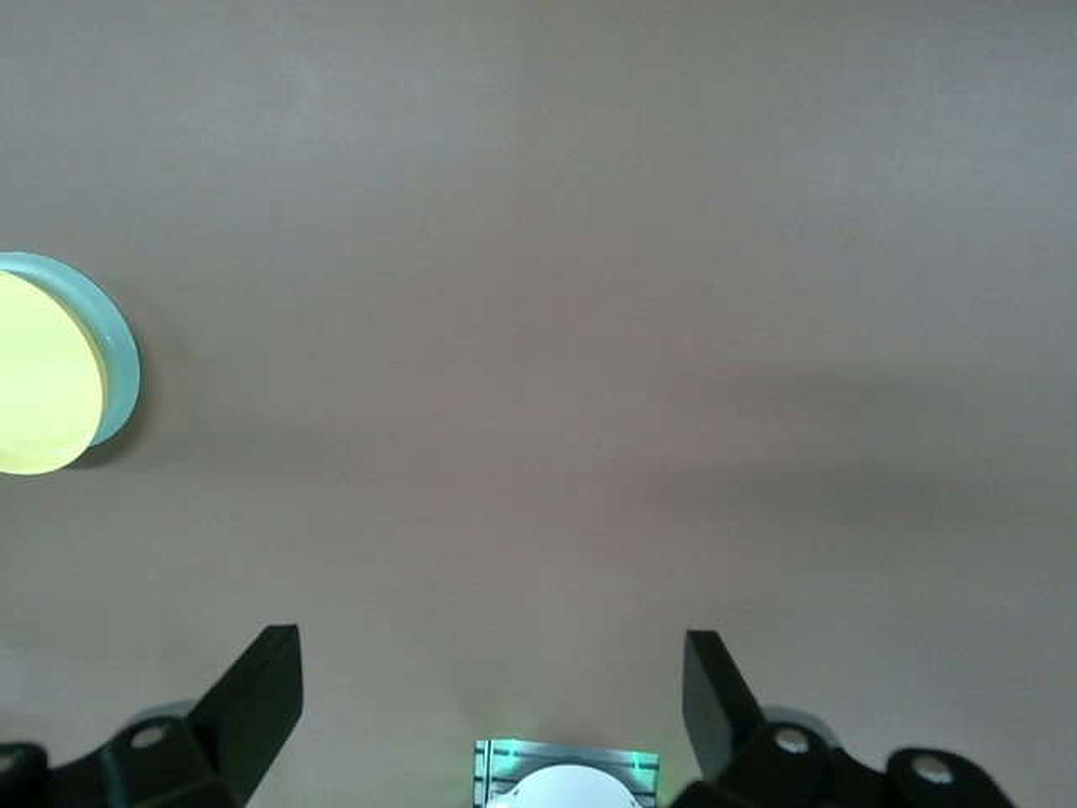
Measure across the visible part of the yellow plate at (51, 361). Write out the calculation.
Real span ≈ 15.0 cm
Edges: (53, 298), (53, 470)
Span in pixels = 470 - 298 = 172 px
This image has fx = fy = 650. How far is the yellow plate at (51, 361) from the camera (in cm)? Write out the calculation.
Distance from the camera = focal length × real span / span in pixels = 650 × 15.0 / 172 = 56.7 cm
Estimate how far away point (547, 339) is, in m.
0.55
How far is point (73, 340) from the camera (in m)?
0.55
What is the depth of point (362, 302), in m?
0.56
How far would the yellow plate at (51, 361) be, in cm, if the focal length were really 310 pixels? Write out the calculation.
Distance from the camera = focal length × real span / span in pixels = 310 × 15.0 / 172 = 27.0 cm
